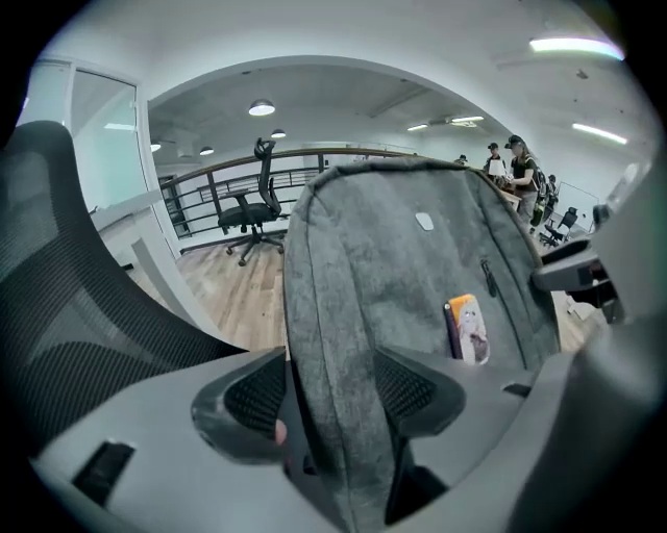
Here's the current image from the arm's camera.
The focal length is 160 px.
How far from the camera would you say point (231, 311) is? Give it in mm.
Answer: 937 millimetres
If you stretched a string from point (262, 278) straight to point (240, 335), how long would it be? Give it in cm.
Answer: 53 centimetres
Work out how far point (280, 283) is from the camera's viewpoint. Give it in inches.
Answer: 46 inches
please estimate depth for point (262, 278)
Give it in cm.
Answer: 122 centimetres
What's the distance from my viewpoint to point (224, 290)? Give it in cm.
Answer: 111 centimetres
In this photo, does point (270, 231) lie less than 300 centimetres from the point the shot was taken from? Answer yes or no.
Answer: Yes
